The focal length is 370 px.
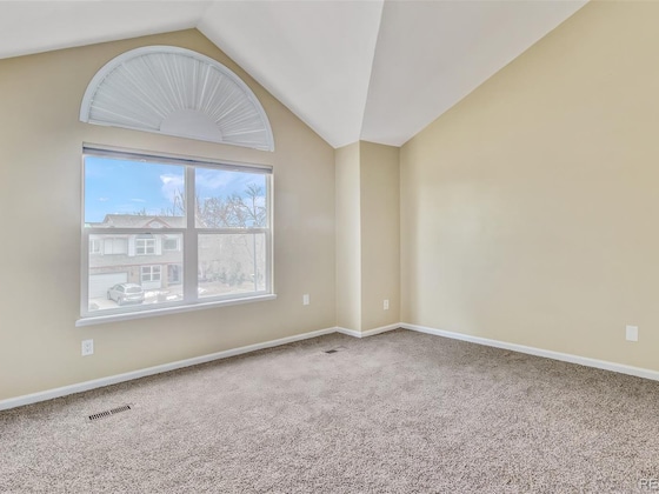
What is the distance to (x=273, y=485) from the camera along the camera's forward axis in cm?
172

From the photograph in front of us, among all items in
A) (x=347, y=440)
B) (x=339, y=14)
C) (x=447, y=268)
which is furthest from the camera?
(x=447, y=268)

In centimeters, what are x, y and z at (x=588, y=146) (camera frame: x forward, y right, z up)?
(310, 222, 86)

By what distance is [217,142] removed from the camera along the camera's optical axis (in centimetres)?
362

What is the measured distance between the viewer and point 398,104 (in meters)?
3.79

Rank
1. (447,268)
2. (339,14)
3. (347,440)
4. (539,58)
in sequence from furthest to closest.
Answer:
1. (447,268)
2. (539,58)
3. (339,14)
4. (347,440)

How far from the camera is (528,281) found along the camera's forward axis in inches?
139

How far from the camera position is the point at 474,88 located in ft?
12.7

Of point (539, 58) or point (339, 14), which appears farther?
point (539, 58)

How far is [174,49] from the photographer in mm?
3335

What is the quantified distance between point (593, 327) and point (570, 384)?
2.17 feet

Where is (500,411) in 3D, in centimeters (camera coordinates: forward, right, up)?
(238, 112, -107)

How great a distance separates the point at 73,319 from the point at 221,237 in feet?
4.58

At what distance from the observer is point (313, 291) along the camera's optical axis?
4.36 meters

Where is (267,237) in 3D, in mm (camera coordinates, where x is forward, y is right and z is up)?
(4050, -669, 108)

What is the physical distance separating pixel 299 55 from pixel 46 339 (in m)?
3.08

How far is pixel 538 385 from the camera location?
2775 mm

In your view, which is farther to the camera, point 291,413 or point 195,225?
point 195,225

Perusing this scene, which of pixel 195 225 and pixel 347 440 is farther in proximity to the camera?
pixel 195 225

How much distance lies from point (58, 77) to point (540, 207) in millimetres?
4143

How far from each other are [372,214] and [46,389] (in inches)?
133

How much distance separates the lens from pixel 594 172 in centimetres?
307

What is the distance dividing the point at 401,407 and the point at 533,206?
2.29 meters
